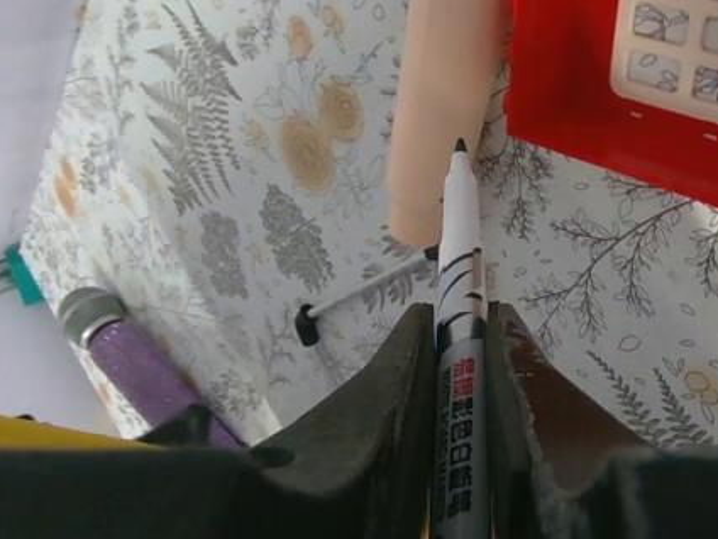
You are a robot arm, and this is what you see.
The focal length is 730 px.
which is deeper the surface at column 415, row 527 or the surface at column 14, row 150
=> The surface at column 14, row 150
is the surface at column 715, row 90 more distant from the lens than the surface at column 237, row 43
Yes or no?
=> No
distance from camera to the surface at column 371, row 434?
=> 8.2 cm
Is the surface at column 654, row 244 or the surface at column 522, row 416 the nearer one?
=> The surface at column 522, row 416
